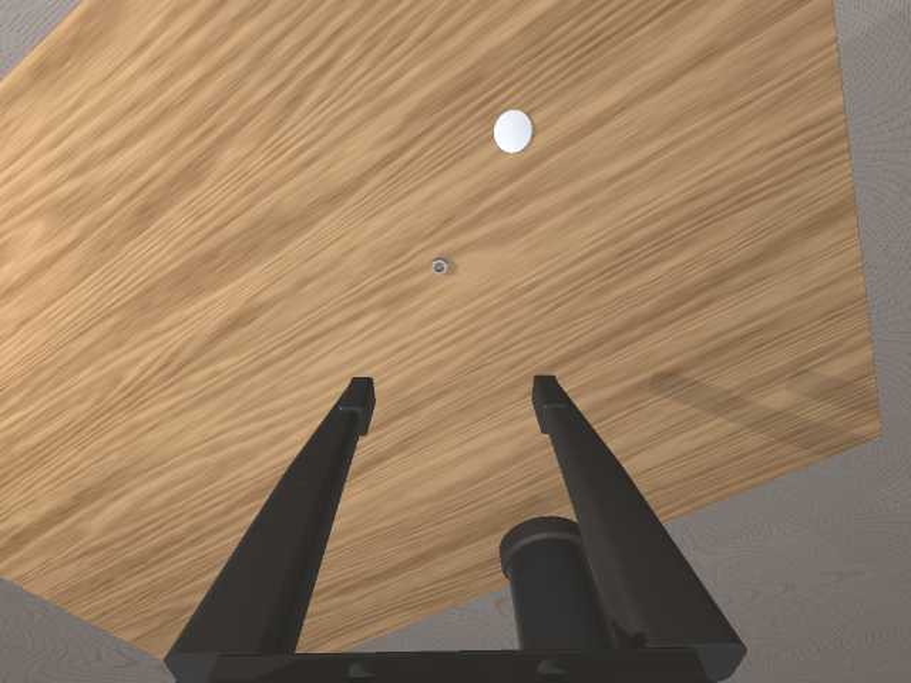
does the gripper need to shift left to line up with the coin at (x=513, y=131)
No
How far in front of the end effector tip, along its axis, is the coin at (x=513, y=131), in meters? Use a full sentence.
Counting only the direction the gripper points, the coin at (x=513, y=131) is ahead of the jaw tips by 0.113 m.
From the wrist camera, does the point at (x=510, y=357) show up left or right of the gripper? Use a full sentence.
In the photo, the point at (x=510, y=357) is found to the right of the gripper.
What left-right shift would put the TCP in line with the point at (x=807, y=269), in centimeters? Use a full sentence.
Taken left-right from the claw, the point at (x=807, y=269) is located 24.7 cm to the right.
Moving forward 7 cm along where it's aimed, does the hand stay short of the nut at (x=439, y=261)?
Yes
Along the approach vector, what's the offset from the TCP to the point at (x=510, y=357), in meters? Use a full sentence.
Along the tool axis, the point at (x=510, y=357) sits beyond the tool tip by 0.114 m.
